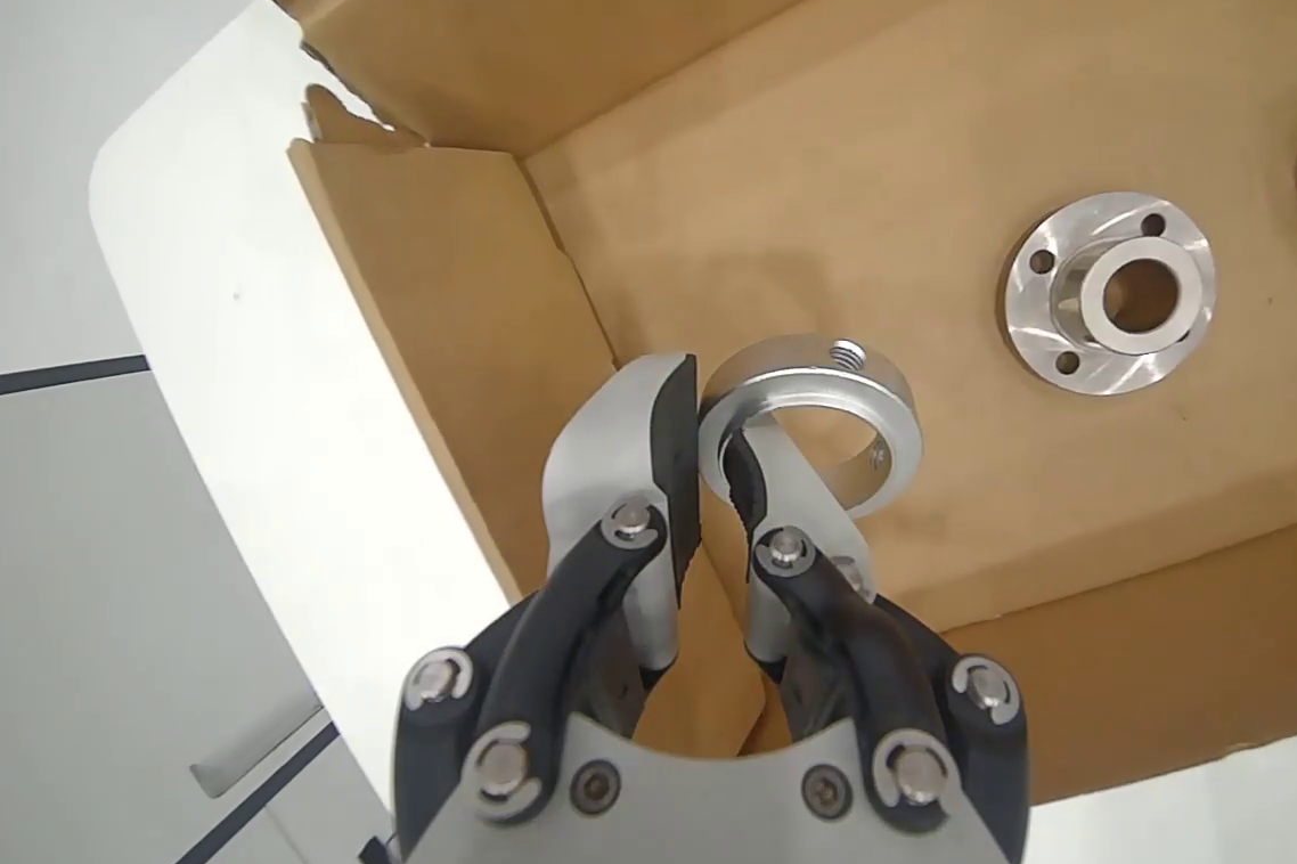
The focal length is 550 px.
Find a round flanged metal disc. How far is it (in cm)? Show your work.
Pixel: (1061, 274)
Opposite edges: (1110, 193), (1110, 393)
Span in pixels = 393 - 193 = 200 px
Actual span ≈ 5.5 cm
Distance = focal length × actual span / span in pixels = 550 × 5.5 / 200 = 15.1 cm
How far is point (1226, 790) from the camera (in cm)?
17.7
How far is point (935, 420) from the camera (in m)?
0.17
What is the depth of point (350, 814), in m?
0.47
